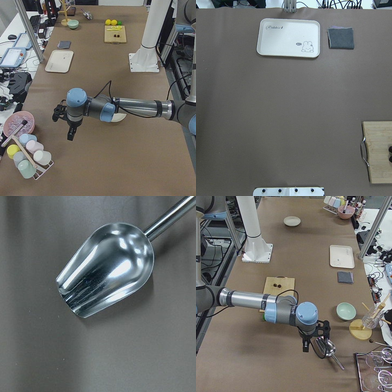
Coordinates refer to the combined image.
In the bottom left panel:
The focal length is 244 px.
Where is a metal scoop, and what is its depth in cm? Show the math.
Pixel: (105, 274)
Edges: (111, 223), (153, 265)
Span in pixels = √((153 − 111)² + (265 − 223)²) = 59 px
Real span ≈ 7.7 cm
Distance from the camera = focal length × real span ÷ span in pixels = 244 × 7.7 ÷ 59 = 31.8 cm
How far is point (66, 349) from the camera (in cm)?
35.1
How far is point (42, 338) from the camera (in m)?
0.35
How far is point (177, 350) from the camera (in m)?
0.35
